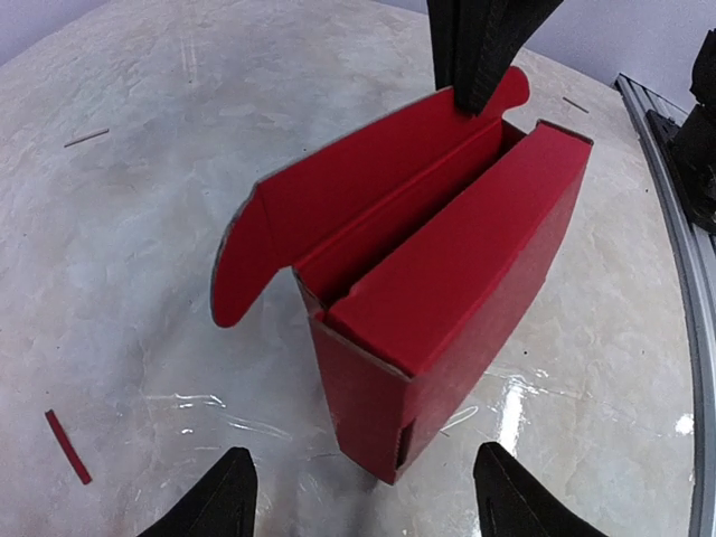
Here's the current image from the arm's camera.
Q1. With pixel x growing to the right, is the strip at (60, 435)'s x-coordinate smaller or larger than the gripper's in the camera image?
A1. smaller

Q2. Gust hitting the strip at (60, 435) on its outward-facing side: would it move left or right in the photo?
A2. right

